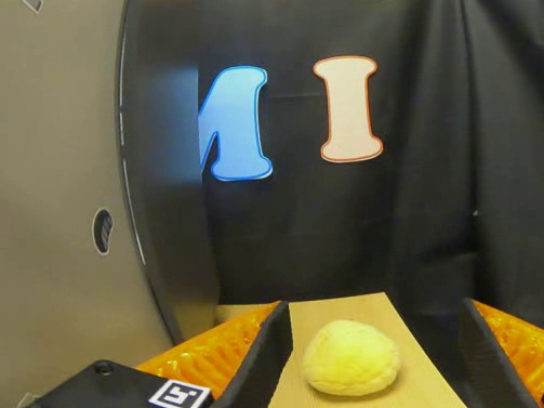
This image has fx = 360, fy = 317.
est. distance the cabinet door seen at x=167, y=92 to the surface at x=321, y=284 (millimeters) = 659
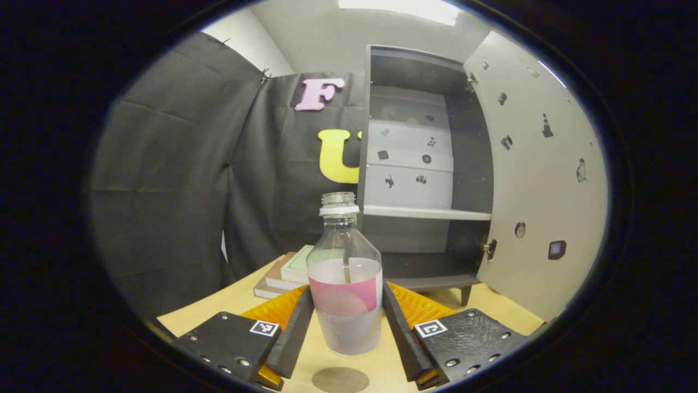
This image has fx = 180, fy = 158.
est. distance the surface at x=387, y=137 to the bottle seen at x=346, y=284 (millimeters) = 724
